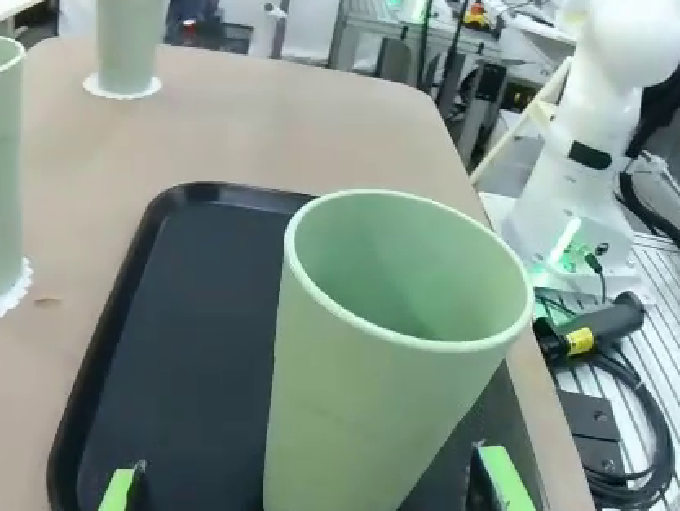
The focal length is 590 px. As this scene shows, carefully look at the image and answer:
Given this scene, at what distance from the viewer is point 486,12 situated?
219.6 centimetres

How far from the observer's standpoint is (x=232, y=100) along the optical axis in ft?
2.27

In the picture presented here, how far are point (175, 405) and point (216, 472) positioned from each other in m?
0.05

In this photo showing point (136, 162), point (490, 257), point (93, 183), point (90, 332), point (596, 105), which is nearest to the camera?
point (490, 257)

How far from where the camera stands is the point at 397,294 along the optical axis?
0.25 metres

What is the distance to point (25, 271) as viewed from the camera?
0.37 meters

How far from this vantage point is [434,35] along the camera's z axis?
1.95 m

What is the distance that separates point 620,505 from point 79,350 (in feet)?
1.58

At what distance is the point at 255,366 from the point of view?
0.35 metres

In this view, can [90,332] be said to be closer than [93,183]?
Yes

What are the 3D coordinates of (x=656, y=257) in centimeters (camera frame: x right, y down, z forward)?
(54.1, -0.1, 91.5)

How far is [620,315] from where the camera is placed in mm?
664

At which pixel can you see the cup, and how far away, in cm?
[385, 363], 16.4 cm

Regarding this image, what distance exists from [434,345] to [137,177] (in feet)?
1.35

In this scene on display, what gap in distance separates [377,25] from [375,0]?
0.17 metres

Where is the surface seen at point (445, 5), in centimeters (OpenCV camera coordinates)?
(39.6, -92.3, 204.1)

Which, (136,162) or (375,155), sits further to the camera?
(375,155)

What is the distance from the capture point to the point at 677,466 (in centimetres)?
54.4
